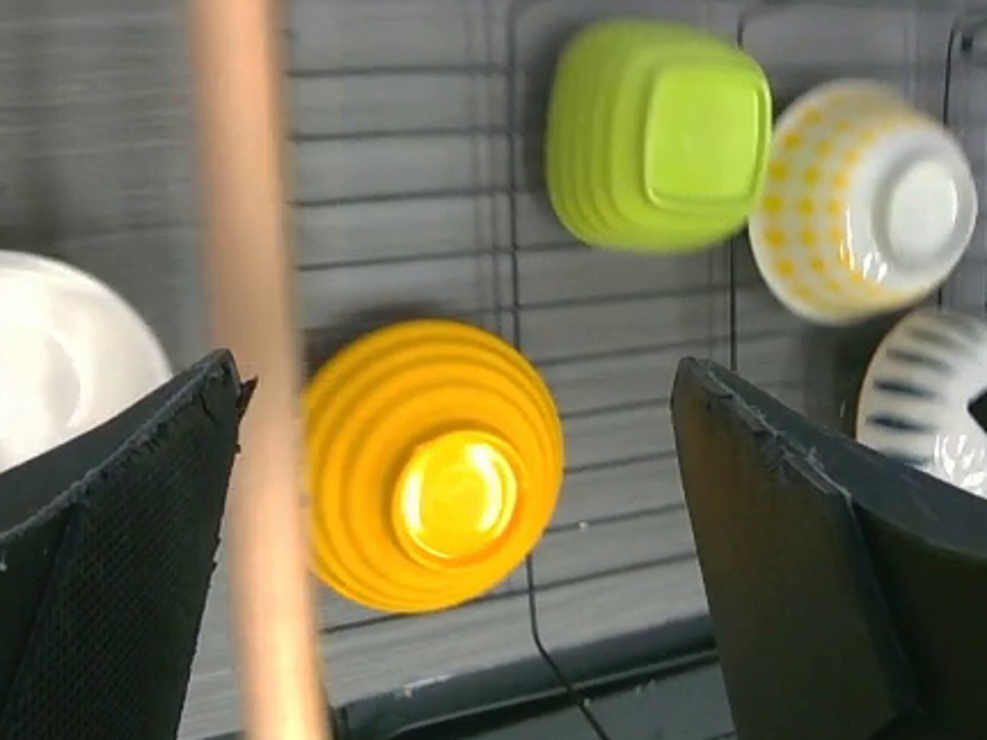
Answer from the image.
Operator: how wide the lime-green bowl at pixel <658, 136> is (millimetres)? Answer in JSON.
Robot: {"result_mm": 93}
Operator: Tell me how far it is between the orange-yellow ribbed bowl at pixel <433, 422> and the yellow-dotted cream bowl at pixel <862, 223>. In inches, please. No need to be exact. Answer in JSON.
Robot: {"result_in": 8}
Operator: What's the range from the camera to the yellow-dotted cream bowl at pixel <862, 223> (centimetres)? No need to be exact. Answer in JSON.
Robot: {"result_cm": 40}
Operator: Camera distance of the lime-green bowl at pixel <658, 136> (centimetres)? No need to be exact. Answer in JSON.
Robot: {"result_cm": 36}
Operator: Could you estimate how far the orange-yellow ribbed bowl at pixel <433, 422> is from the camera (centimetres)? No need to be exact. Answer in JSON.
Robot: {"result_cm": 34}
